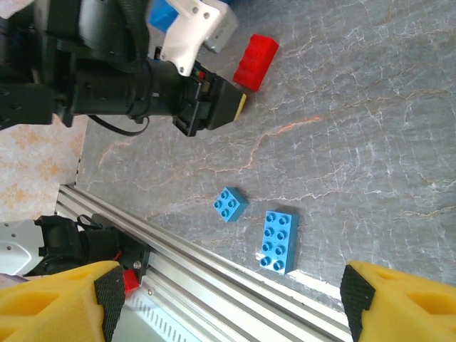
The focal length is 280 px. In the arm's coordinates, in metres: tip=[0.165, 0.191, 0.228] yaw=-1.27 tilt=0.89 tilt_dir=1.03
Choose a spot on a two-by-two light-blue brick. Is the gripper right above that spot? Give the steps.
Two-by-two light-blue brick: pixel (229, 204)
Spot straight below the gripper: (379, 234)
Offset right in the picture ~ -0.162 m
Offset up in the picture ~ 0.031 m
Picture right, in the arm's axes = (cos(yaw), sin(yaw)) = (cos(-1.27), sin(-1.27)) = (0.296, -0.955)
Picture up, in the arm's axes = (-sin(yaw), cos(yaw)) = (0.955, 0.296)
Move = offset right * picture right + offset up * picture up = -0.162 * (0.296, -0.955) + 0.031 * (0.955, 0.296) = (-0.018, 0.164) m
New position = tip + move = (0.165, 0.191) + (-0.018, 0.164) = (0.147, 0.355) m
Length of the move = sqrt((-0.018)**2 + 0.164**2) = 0.165 m
Lined up (within 0.02 m)? 0.165 >= 0.02, so no
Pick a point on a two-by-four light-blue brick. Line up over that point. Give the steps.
Two-by-four light-blue brick: pixel (278, 241)
Spot straight below the gripper: (379, 234)
Offset right in the picture ~ -0.096 m
Offset up in the picture ~ -0.010 m
Picture right, in the arm's axes = (cos(yaw), sin(yaw)) = (cos(-1.27), sin(-1.27)) = (0.296, -0.955)
Picture up, in the arm's axes = (-sin(yaw), cos(yaw)) = (0.955, 0.296)
Move = offset right * picture right + offset up * picture up = -0.096 * (0.296, -0.955) + (-0.010) * (0.955, 0.296) = (-0.038, 0.089) m
New position = tip + move = (0.165, 0.191) + (-0.038, 0.089) = (0.127, 0.280) m
Length of the move = sqrt((-0.038)**2 + 0.089**2) = 0.097 m
Already lined up (within 0.02 m)? 0.097 >= 0.02, so no
